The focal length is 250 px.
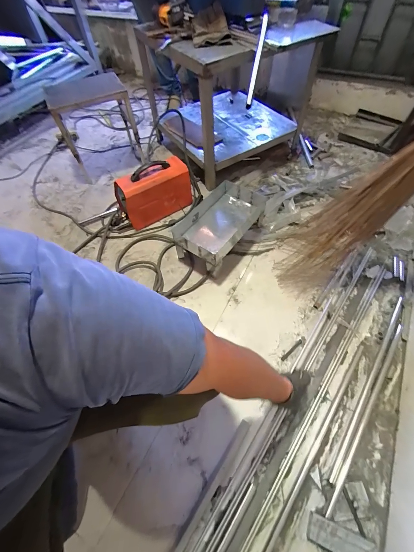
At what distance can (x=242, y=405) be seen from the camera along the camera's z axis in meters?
0.778

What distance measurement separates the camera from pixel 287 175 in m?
1.364

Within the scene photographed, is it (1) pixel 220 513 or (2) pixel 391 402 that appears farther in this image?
(2) pixel 391 402

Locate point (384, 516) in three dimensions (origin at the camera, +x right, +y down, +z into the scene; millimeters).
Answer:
(445, 604, 631)

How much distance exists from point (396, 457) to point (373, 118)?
1.828 metres

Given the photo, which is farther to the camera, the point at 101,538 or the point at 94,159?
the point at 94,159

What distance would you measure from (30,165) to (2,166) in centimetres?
16.9

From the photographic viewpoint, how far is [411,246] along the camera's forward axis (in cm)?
103.1

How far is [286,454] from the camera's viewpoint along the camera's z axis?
0.702 meters

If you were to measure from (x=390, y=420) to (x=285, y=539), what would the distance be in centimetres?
42.0

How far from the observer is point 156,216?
120.0 cm

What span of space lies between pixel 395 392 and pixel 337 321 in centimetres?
25.8

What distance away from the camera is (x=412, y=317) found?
86.9 cm

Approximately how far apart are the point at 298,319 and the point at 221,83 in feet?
6.039

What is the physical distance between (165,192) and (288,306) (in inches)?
28.74

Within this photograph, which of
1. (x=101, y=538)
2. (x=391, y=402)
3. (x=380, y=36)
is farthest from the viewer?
(x=380, y=36)

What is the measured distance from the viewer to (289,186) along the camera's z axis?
4.317ft

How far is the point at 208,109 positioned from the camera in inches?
40.64

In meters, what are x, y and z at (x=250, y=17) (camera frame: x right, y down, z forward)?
(0.167, -1.004, 0.976)

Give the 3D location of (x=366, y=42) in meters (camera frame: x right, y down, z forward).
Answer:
(0.861, -1.262, 1.358)

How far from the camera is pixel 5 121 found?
1.669 metres

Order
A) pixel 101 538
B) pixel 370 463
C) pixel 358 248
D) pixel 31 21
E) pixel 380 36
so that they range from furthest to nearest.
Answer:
pixel 31 21
pixel 380 36
pixel 358 248
pixel 370 463
pixel 101 538

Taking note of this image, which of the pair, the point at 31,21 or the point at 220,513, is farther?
the point at 31,21
